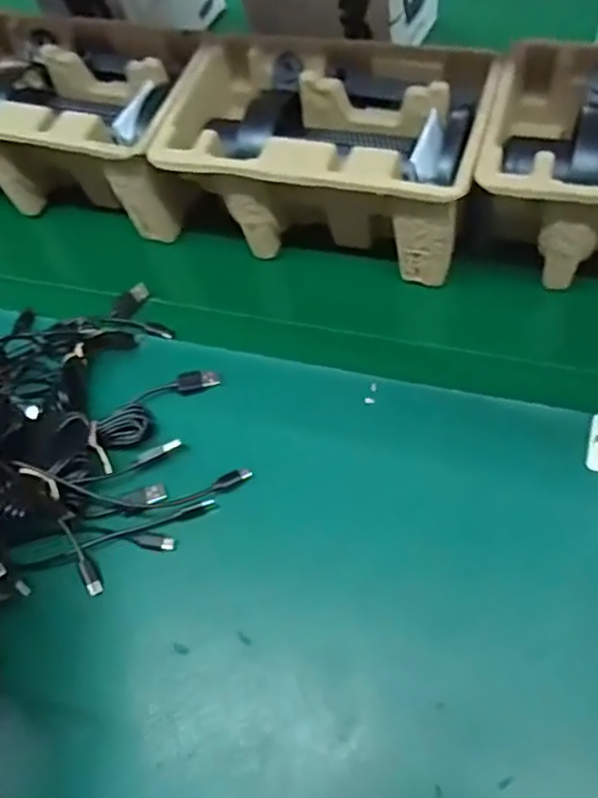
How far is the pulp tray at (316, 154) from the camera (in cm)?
52.1
